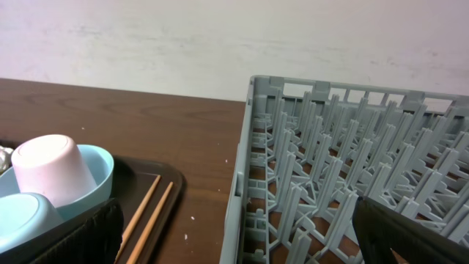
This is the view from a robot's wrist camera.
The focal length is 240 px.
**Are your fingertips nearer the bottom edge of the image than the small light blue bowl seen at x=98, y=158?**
yes

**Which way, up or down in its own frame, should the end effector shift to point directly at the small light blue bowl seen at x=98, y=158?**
down

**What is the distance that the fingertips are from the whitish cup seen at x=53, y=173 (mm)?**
about 238 mm

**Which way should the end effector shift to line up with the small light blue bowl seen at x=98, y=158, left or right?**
left

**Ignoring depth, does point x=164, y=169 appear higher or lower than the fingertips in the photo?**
higher

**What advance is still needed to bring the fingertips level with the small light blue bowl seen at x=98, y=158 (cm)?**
about 19.4 cm

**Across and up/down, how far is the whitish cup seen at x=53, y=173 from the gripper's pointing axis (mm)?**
left: 186 mm, down: 70 mm

